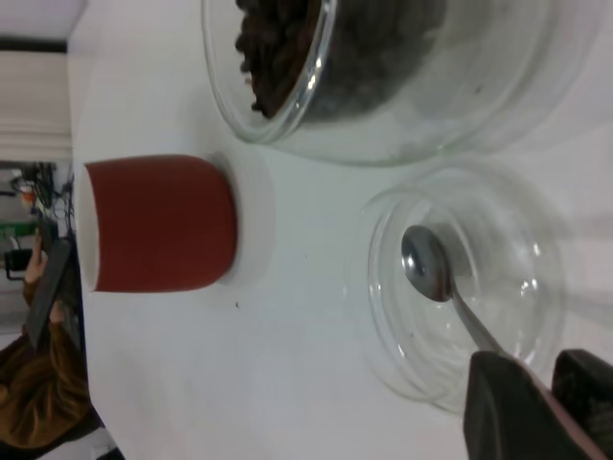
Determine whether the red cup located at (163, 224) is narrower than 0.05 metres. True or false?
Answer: False.
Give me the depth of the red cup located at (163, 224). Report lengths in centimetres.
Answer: 35.2
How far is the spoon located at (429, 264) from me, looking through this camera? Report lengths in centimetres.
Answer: 21.1
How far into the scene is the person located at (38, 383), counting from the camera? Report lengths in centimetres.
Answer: 197.9
